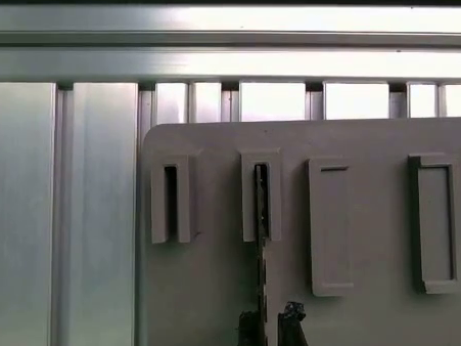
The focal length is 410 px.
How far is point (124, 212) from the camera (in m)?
0.190
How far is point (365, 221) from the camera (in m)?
0.183
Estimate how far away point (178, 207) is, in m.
0.160
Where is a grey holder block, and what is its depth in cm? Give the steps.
Location: (435, 172)
Opposite edges: (435, 153), (440, 292)
Apparent span = √((440 - 435)² + (292 - 153)²) = 139 px
Physical span ≈ 5.9 cm
Distance from the camera = focal length · physical span / apparent span = 410 · 5.9 / 139 = 17.4 cm
